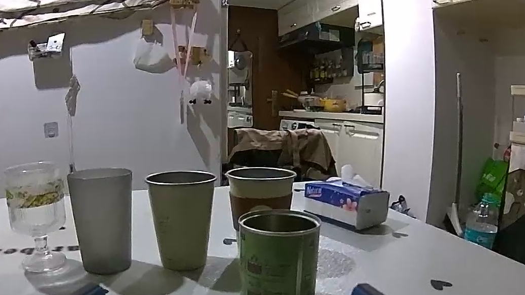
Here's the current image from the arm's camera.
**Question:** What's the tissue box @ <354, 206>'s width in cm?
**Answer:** I'd say 6 cm.

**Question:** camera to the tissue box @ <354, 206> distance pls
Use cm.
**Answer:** It's 54 cm away.

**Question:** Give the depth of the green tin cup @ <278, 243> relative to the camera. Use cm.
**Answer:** 30 cm.

